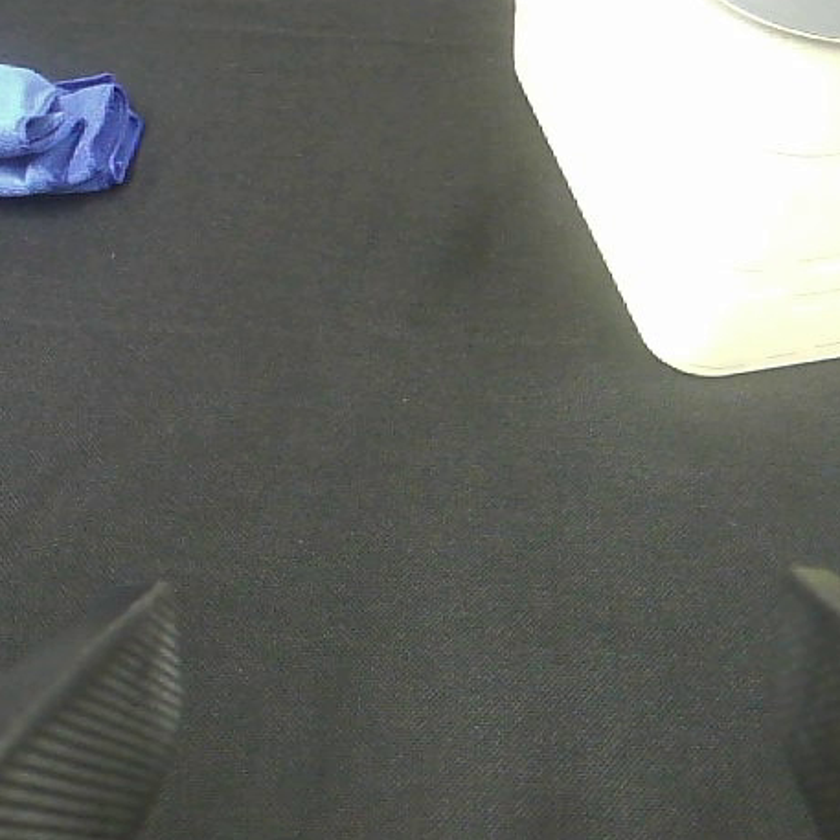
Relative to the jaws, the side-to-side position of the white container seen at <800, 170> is 124 mm to the right.
